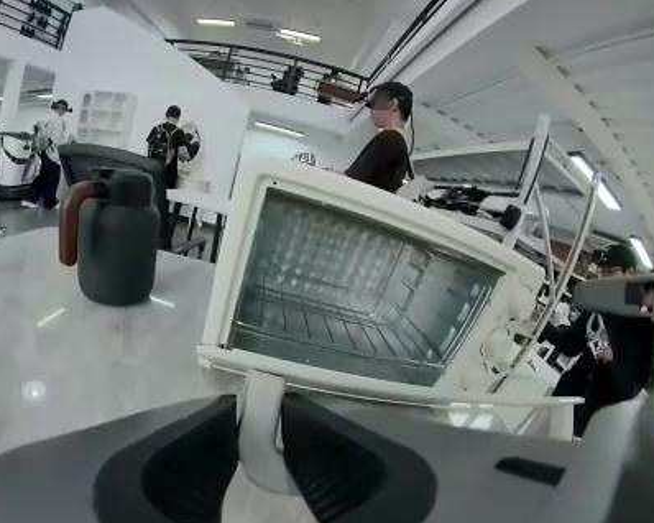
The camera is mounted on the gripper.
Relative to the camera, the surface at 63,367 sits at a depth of 6.5 inches.
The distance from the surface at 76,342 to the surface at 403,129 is 54.7 inches.
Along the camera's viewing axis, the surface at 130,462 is 1.4 inches out.
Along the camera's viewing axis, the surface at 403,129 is 45.4 inches out.
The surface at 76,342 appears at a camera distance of 8.0 inches.
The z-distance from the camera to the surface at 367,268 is 20.6 inches.
